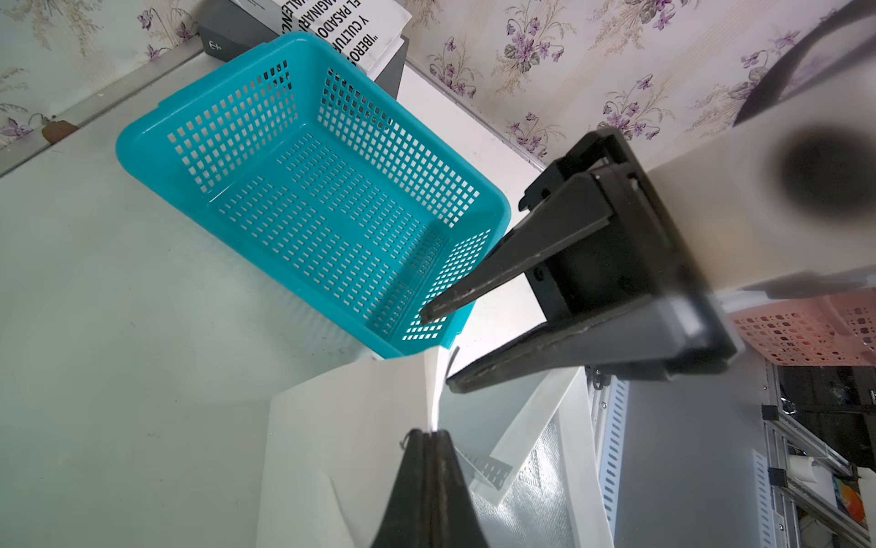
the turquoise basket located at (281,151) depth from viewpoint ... 43 cm
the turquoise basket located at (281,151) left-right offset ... left 21 cm
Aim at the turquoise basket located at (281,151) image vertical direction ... up
